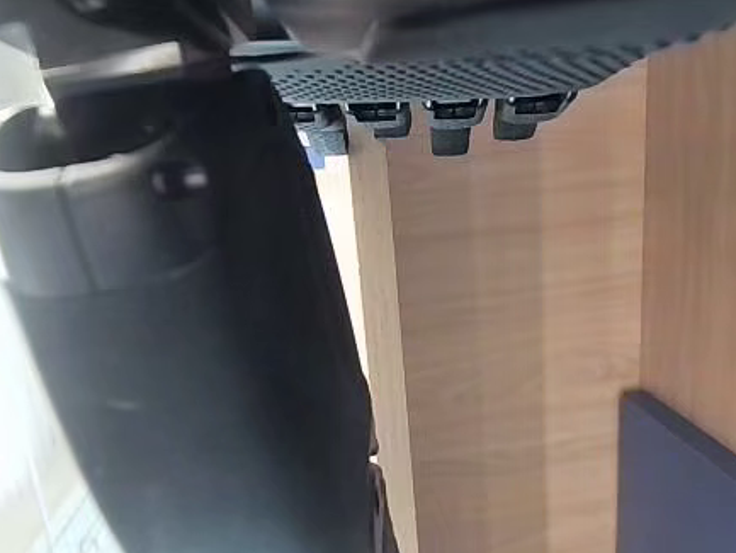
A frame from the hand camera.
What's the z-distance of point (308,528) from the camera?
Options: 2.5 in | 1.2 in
2.5 in

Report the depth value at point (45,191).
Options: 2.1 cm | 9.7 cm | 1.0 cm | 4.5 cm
4.5 cm

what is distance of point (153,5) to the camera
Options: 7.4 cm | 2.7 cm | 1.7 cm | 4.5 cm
4.5 cm

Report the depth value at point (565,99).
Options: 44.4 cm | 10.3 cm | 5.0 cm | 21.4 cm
10.3 cm

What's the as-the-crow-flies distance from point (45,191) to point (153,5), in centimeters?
1.9 cm.

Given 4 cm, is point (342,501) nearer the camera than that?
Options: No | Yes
No

